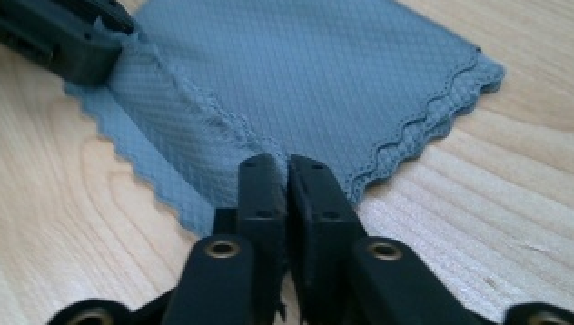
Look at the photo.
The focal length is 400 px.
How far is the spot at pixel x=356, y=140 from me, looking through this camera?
roughly 0.125 meters

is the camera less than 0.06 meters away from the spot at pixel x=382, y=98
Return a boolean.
false

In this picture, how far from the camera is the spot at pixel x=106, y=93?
roughly 0.156 meters

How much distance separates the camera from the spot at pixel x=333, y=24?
roughly 0.162 meters

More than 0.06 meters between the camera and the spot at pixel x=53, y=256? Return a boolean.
true

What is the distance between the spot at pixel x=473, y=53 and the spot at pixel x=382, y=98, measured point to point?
roughly 0.039 meters

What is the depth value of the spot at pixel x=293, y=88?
roughly 0.145 meters

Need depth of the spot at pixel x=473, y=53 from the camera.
roughly 0.150 meters

